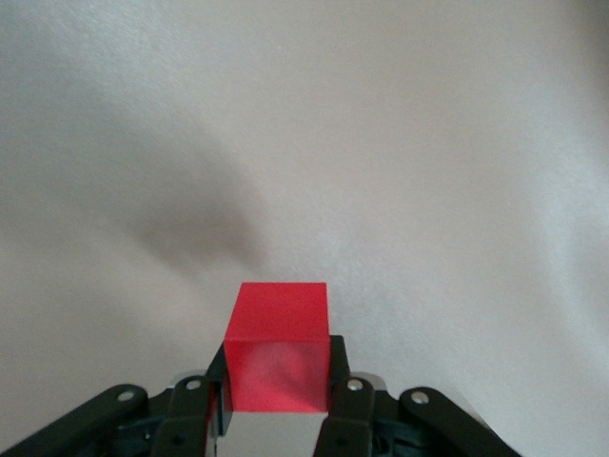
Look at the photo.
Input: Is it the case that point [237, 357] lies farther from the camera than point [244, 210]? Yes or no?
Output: No
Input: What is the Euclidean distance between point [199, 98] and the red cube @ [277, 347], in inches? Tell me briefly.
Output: Close to 5.2 inches.
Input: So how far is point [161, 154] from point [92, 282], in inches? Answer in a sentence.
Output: They're about 3.1 inches apart.
